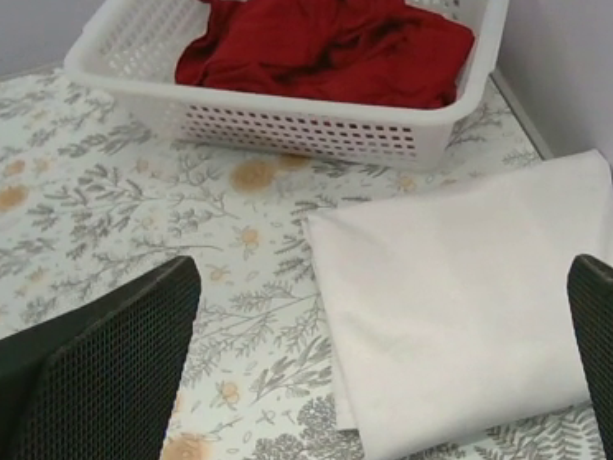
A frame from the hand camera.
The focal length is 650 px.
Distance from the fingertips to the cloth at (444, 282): 32 centimeters.
